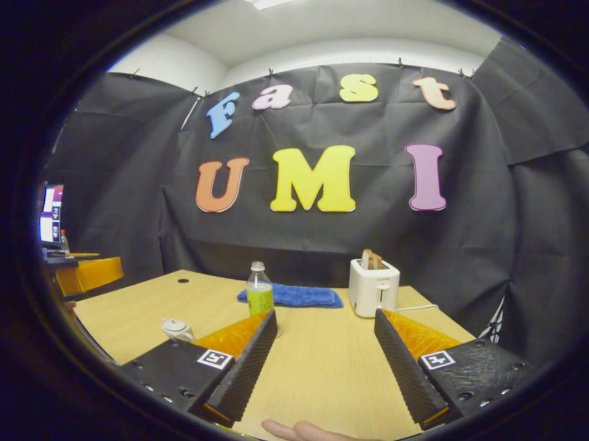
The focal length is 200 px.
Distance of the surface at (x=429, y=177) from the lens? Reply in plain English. The camera is 590 millimeters from the surface at (x=429, y=177).
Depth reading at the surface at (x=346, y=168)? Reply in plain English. That's 752 millimeters.
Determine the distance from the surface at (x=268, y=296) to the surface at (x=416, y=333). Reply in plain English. Best guess: 378 millimeters.
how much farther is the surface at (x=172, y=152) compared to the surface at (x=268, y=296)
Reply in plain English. Depth difference is 753 millimeters.
